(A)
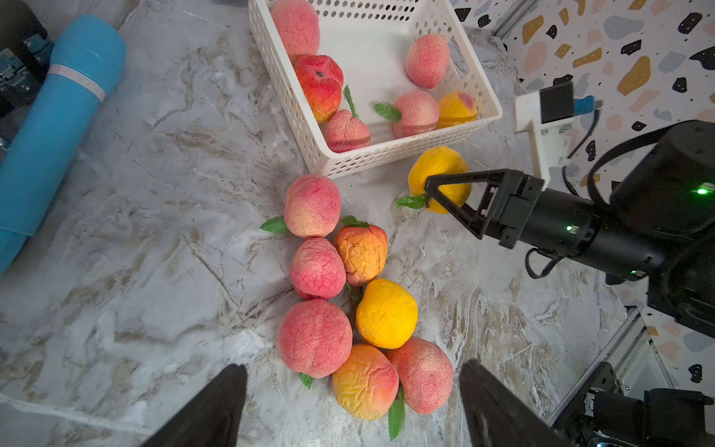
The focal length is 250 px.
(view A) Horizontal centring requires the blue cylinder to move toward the right.
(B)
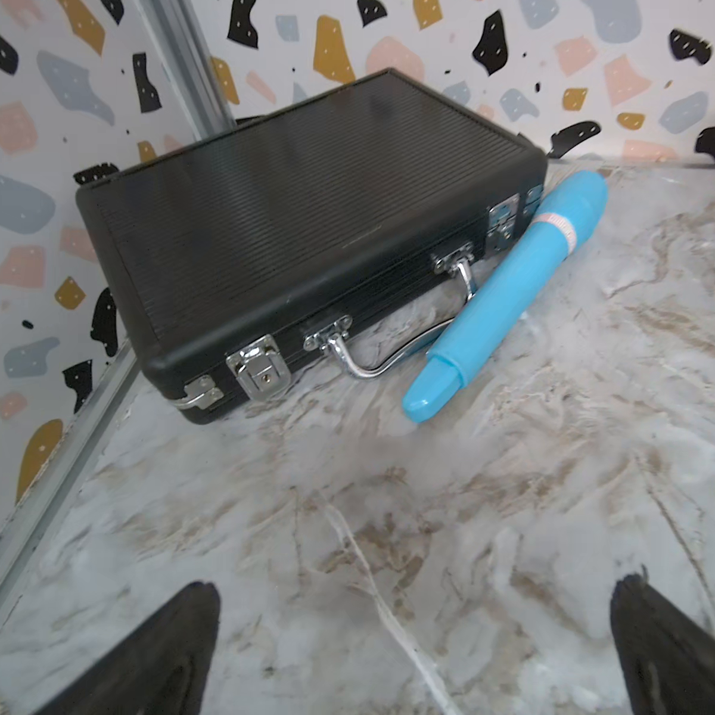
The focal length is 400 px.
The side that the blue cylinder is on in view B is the right.
